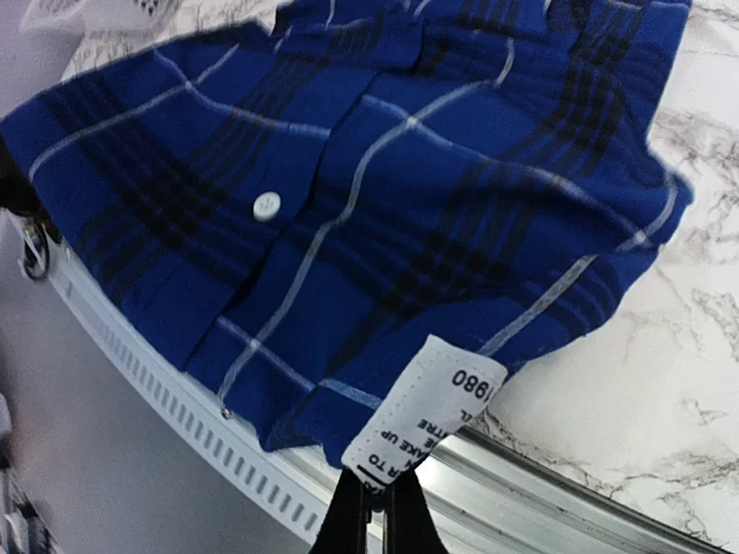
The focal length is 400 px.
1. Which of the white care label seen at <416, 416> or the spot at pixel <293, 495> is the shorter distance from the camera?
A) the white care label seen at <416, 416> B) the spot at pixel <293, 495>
A
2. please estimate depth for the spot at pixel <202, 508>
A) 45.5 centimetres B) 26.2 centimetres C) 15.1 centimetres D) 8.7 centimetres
B
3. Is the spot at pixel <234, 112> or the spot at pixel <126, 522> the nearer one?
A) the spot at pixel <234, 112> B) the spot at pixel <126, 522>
A
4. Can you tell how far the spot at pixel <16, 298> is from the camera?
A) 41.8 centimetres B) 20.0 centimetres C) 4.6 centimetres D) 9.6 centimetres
A
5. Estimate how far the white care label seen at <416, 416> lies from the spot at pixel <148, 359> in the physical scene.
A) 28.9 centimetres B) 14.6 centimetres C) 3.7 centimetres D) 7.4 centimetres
A
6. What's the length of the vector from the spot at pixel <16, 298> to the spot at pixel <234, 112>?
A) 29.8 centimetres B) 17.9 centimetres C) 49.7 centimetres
C
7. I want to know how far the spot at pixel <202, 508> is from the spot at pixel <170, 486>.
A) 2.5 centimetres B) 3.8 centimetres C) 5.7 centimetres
B
